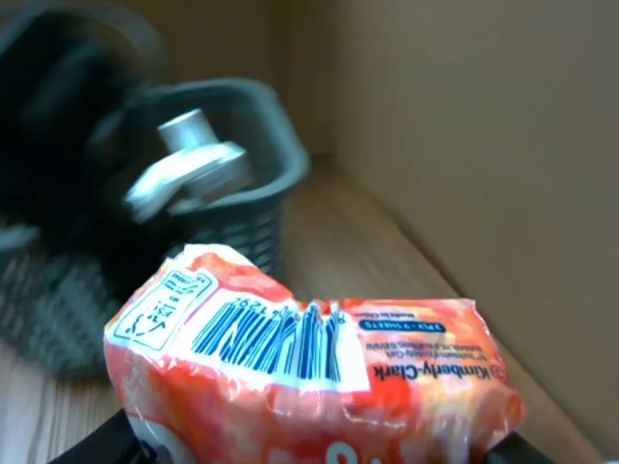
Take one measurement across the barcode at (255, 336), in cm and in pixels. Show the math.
Actual size ≈ 2.2 cm
Endpoints: (199, 332), (336, 344)
Apparent size = √((336 - 199)² + (344 - 332)²) = 138 px
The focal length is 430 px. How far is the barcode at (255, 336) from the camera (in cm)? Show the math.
Distance = focal length · actual size / apparent size = 430 · 2.2 / 138 = 6.9 cm
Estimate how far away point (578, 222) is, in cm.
47.5
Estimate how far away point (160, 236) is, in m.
0.296
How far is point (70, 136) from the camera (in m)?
0.238
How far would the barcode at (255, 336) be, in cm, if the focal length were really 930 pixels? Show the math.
Distance = focal length · actual size / apparent size = 930 · 2.2 / 138 = 14.8 cm
